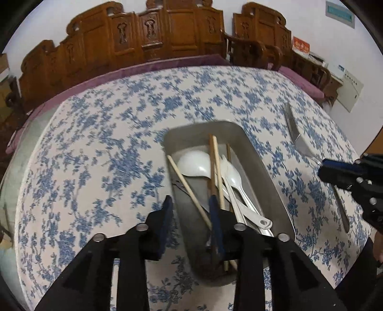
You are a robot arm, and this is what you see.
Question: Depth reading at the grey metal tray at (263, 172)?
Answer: 0.18 m

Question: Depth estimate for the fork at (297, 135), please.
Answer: 0.12 m

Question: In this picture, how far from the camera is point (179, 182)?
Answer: 0.22 m

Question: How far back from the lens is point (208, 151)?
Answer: 0.25 m

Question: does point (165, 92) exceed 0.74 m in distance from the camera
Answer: No

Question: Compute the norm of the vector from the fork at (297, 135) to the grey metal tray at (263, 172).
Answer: 0.07 m

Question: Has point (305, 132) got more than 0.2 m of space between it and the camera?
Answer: Yes

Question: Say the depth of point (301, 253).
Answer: 0.05 m

